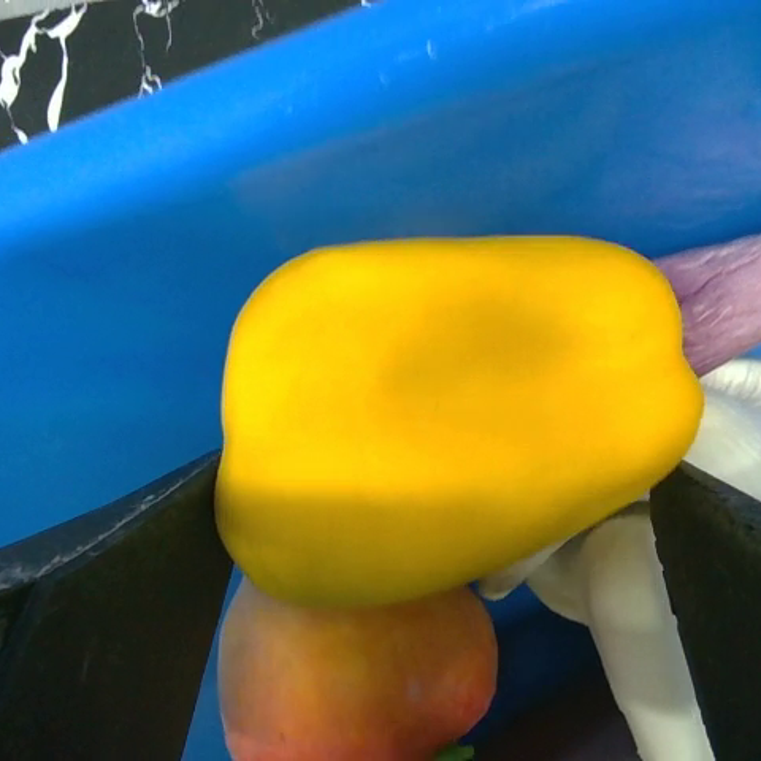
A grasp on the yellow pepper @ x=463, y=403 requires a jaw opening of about 80 millimetres.
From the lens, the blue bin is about 114 millimetres away.
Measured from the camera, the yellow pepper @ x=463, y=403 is 111 millimetres away.
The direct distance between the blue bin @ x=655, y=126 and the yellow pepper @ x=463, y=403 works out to 56 millimetres.
